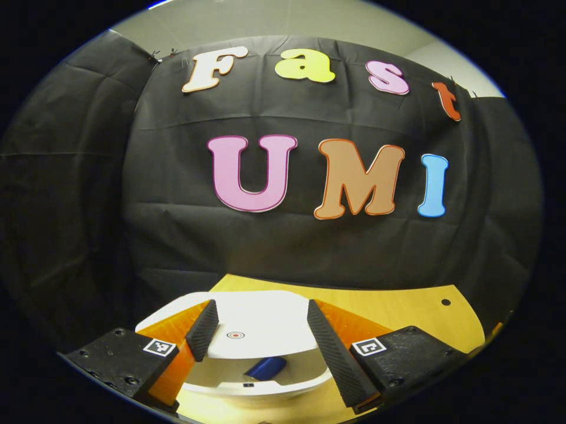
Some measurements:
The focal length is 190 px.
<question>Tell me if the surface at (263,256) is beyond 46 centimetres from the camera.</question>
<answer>Yes</answer>
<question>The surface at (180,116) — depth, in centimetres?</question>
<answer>Close to 56.8 centimetres.</answer>
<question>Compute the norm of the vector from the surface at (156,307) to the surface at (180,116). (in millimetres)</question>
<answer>approx 1156 millimetres</answer>
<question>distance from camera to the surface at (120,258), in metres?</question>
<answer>0.565 metres, roughly.</answer>
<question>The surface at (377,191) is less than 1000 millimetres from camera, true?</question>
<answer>Yes</answer>
